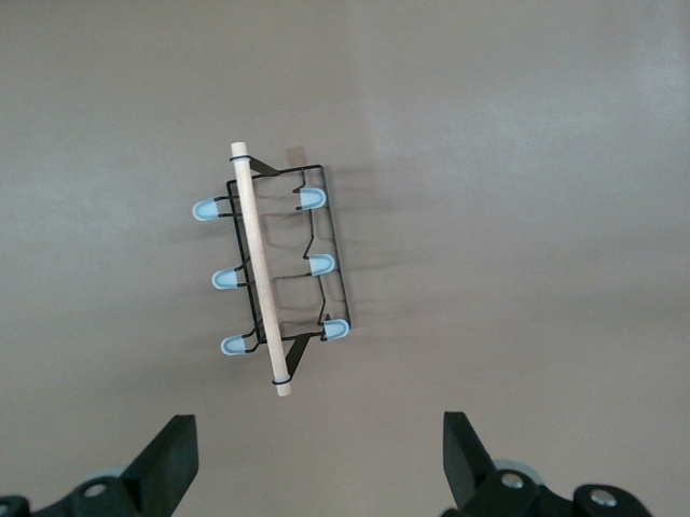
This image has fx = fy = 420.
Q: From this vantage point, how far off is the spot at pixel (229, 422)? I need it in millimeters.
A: 605 millimetres.
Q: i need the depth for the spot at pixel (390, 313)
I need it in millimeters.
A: 580 millimetres.
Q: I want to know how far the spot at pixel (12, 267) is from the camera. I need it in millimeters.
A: 584 millimetres.
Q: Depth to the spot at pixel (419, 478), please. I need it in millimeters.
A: 607 millimetres.
